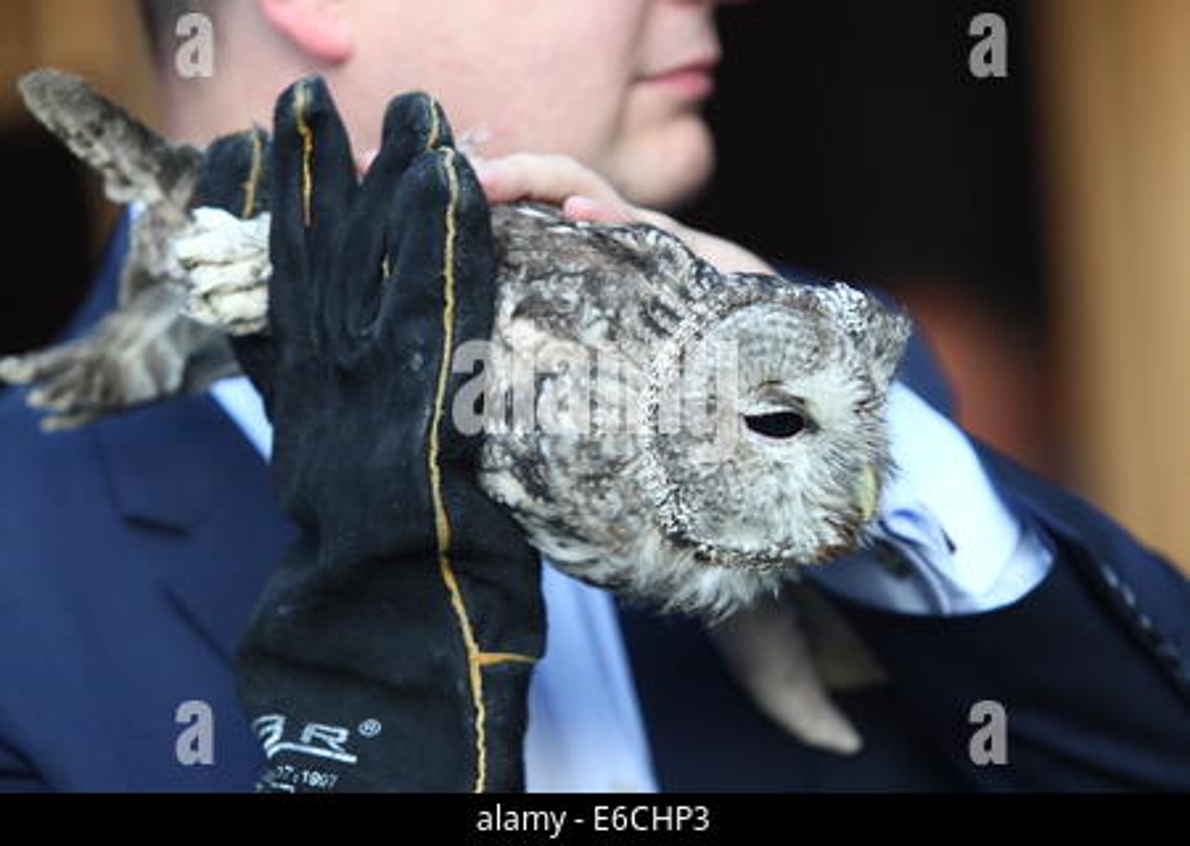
[request] how far away is the black leather glove at pixel [382, 477] from the camera in this shot
In cm, please. Format: JSON
[reply] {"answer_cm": 95.1}
